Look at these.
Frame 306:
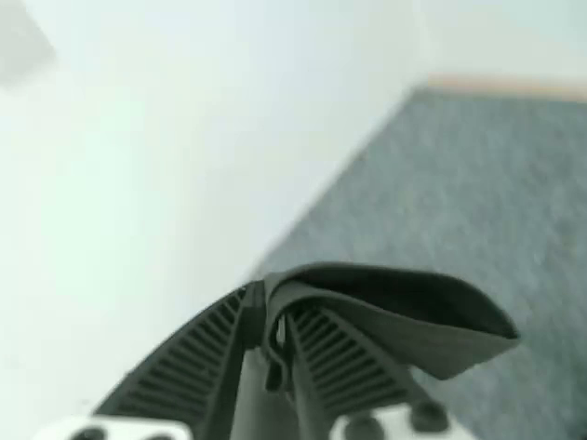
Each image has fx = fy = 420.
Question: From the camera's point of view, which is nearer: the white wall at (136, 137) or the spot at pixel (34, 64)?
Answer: spot at pixel (34, 64)

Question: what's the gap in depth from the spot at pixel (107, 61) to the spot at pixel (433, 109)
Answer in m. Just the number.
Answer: 0.279

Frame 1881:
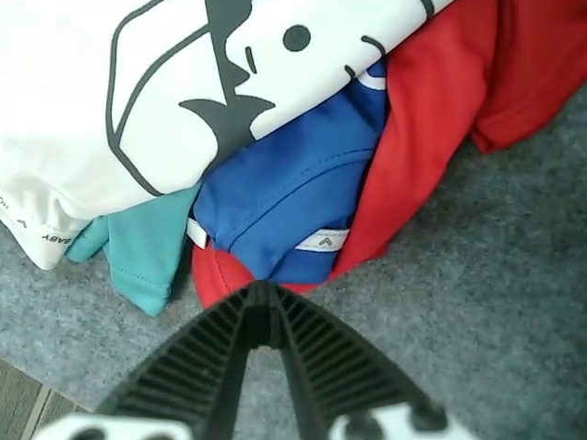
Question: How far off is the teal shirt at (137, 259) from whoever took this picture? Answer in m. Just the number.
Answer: 0.210

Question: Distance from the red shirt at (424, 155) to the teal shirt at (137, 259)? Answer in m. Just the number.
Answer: 0.144

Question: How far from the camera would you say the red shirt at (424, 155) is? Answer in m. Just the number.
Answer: 0.168

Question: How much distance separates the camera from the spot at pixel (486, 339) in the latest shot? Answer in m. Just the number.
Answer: 0.199

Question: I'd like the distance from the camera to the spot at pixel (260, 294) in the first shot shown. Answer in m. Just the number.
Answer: 0.125

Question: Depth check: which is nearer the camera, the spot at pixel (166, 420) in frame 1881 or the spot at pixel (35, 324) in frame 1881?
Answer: spot at pixel (166, 420) in frame 1881

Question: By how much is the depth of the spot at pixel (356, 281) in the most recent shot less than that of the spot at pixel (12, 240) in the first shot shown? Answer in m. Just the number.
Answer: 0.194

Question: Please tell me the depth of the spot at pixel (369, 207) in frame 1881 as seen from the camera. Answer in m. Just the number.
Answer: 0.173

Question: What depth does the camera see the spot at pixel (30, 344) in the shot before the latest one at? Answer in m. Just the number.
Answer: 0.431

